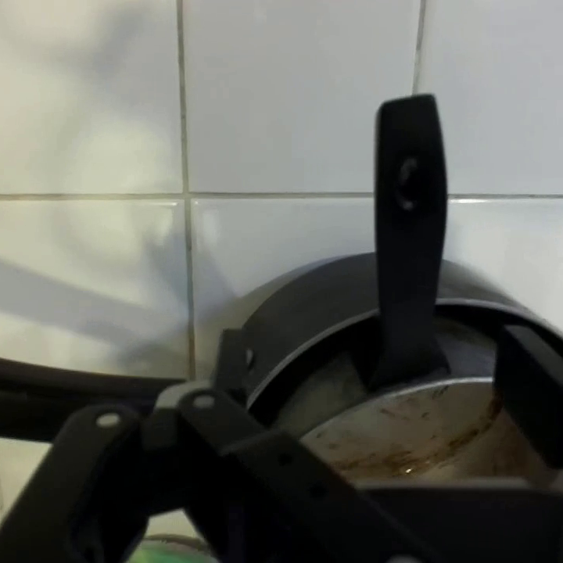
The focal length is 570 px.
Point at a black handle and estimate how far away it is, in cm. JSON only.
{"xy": [410, 169], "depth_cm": 15.7}
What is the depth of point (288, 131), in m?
0.28
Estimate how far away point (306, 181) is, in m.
0.29
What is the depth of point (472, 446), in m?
0.33
